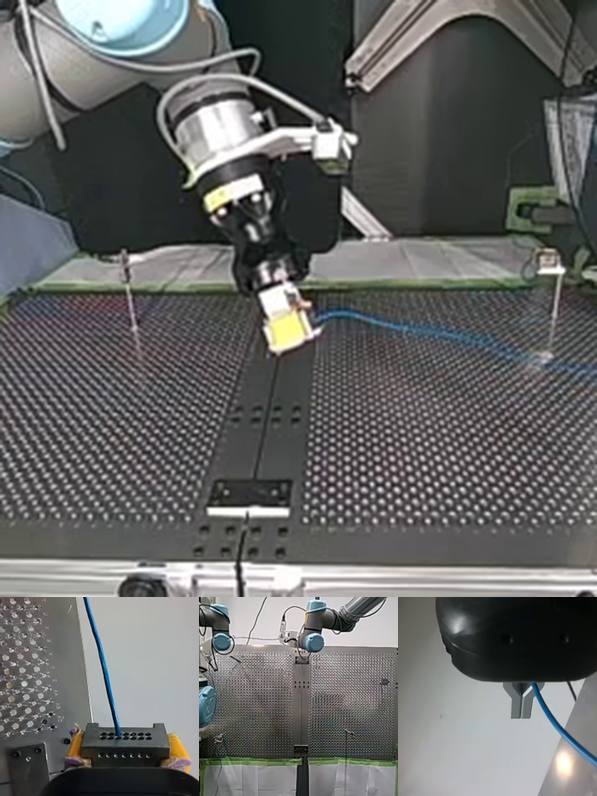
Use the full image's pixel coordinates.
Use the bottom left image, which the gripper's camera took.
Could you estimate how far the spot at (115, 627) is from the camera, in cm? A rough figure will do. ~43 centimeters
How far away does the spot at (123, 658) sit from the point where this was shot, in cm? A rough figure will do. ~43 centimeters
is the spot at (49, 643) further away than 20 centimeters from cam yes
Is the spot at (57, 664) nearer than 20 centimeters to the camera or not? no
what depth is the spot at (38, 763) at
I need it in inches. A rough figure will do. ~15 inches
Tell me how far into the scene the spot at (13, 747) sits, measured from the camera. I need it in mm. ~375 millimeters
